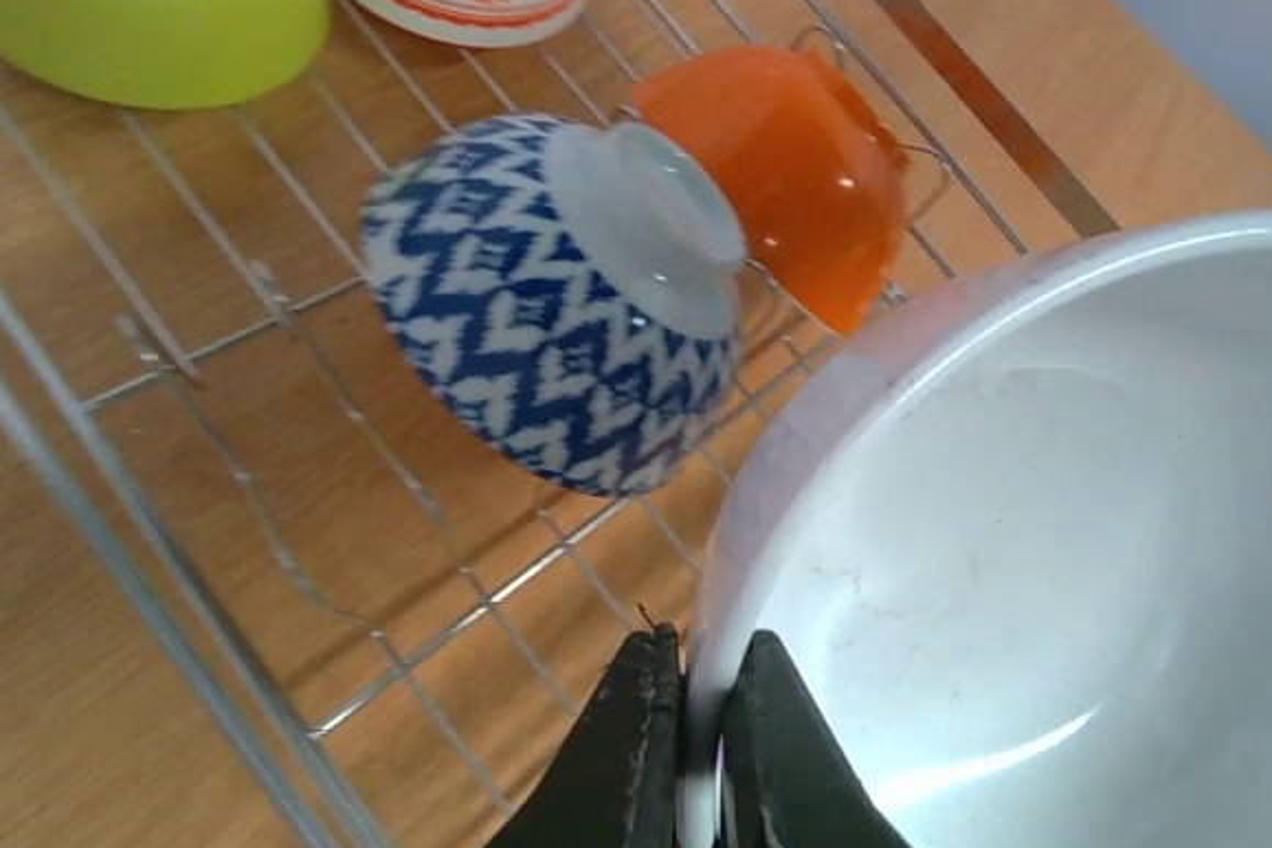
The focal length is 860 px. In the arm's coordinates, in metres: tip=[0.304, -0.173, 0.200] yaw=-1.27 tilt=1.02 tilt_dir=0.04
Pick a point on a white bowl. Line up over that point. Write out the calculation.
White bowl: pixel (1066, 537)
Spot straight below the gripper: (449, 787)
Gap right in the picture ≈ 0.063 m
Gap up in the picture ≈ 0.028 m
Picture right, in the arm's axes = (cos(yaw), sin(yaw)) = (cos(-1.27), sin(-1.27)) = (0.296, -0.955)
Picture up, in the arm's axes = (-sin(yaw), cos(yaw)) = (0.955, 0.296)
Move = gap right × picture right + gap up × picture up = 0.063 × (0.296, -0.955) + 0.028 × (0.955, 0.296) = (0.045, -0.052) m
Target = tip + move = (0.304, -0.173) + (0.045, -0.052) = (0.349, -0.225) m
Length of the move = √(0.045² + (-0.052)²) = 0.069 m
Already lined up (within 0.02 m)? 0.069 ≥ 0.02, so no
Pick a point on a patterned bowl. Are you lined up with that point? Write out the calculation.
Patterned bowl: pixel (554, 260)
Spot straight below the gripper: (449, 787)
Gap right in the picture ≈ -0.010 m, ignoring height (the point only appears right of the landing spot because of the viewpoint)
Gap up in the picture ≈ 0.102 m
Picture right, in the arm's axes = (cos(yaw), sin(yaw)) = (cos(-1.27), sin(-1.27)) = (0.296, -0.955)
Picture up, in the arm's axes = (-sin(yaw), cos(yaw)) = (0.955, 0.296)
Move = gap right × picture right + gap up × picture up = -0.010 × (0.296, -0.955) + 0.102 × (0.955, 0.296) = (0.094, 0.040) m
Target = tip + move = (0.304, -0.173) + (0.094, 0.040) = (0.398, -0.133) m
Length of the move = √(0.094² + 0.040²) = 0.102 m
Lined up (within 0.02 m)? 0.102 ≥ 0.02, so no
